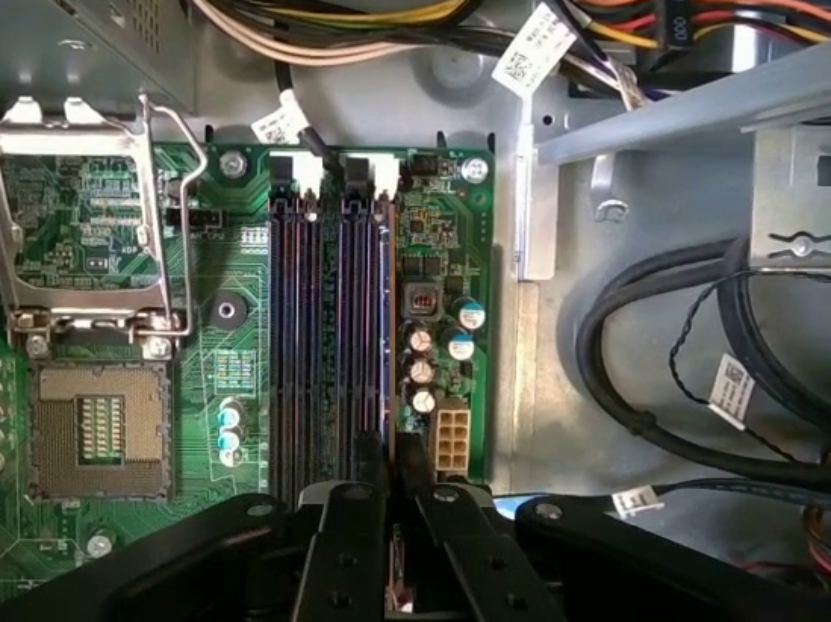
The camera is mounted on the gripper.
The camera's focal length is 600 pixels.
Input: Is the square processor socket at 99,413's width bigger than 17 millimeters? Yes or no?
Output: Yes.
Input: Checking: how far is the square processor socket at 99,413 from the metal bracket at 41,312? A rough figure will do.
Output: 35 millimeters.
